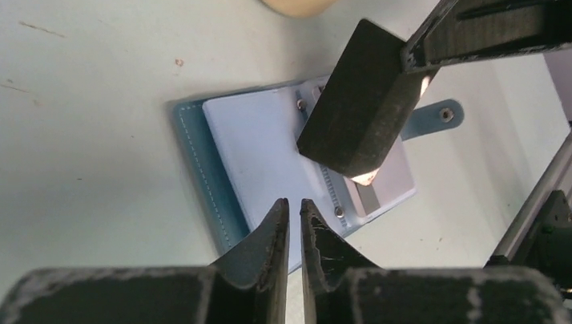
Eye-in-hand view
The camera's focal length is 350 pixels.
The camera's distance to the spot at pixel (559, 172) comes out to 43.8cm.
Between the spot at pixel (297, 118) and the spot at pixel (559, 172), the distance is 42.5cm.
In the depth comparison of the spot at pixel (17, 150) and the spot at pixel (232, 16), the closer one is the spot at pixel (17, 150).
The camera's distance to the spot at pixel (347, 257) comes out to 8.3cm.
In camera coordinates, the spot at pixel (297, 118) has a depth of 20.6cm.
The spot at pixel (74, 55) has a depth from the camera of 15.5cm.
